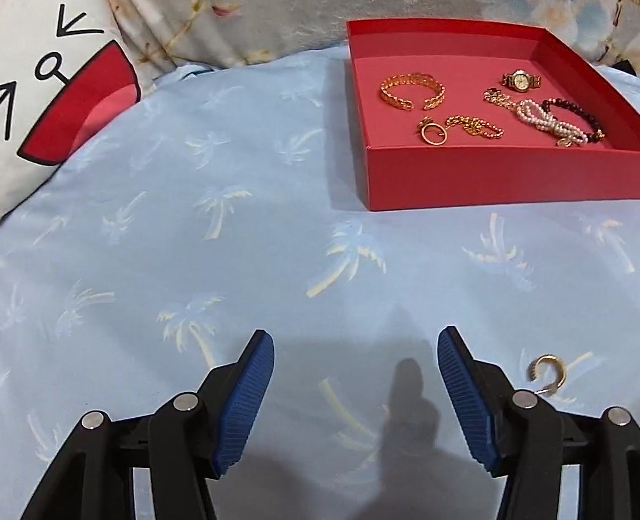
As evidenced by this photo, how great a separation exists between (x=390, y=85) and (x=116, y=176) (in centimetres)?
27.5

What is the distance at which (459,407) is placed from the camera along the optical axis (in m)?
0.09

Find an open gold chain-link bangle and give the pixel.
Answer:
(412, 90)

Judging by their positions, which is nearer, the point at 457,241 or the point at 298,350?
the point at 298,350

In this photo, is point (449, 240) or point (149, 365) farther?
point (449, 240)

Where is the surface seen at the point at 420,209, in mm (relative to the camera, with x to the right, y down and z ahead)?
(62, -31, 202)

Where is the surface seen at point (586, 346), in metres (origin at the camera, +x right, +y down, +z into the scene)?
(0.128, 0.045, 0.126)

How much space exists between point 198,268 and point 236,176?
8.5cm

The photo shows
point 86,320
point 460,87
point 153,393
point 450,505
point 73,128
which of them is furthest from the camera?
point 73,128

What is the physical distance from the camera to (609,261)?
15.4 cm

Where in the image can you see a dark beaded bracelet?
(587, 117)

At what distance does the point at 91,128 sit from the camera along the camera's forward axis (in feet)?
1.05

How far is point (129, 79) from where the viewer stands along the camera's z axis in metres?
0.35

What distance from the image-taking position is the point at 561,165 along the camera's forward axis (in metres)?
0.16

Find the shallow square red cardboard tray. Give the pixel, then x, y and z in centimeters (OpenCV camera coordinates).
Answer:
(509,181), at (11.3, -4.7, 17.8)

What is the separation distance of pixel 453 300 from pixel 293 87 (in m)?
0.28

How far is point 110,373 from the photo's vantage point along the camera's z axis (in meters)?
0.15

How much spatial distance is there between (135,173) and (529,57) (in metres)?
0.46

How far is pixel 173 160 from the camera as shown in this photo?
0.893 feet

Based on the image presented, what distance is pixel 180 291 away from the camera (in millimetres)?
179

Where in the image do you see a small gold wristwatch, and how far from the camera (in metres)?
(520, 79), 0.263 metres

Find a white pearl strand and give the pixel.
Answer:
[548, 123]

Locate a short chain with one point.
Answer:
(459,129)
